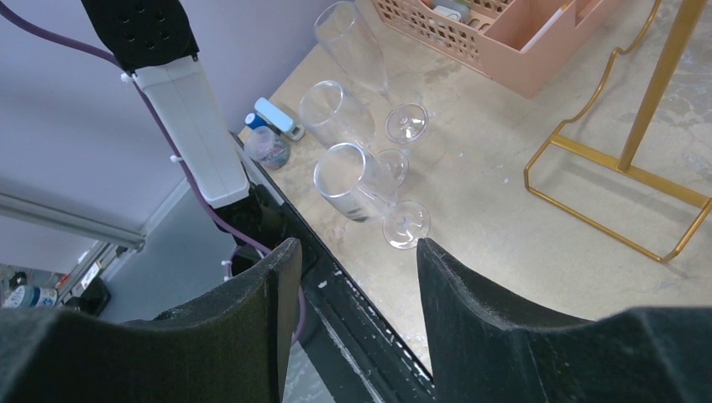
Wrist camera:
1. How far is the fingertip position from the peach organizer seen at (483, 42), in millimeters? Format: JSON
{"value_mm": 401}
